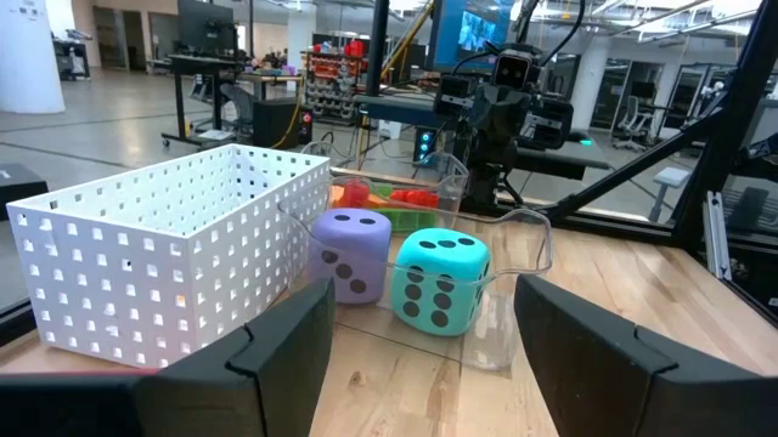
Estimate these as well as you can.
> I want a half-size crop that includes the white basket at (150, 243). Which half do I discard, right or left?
Right.
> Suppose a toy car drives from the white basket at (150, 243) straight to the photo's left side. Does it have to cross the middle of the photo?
No.
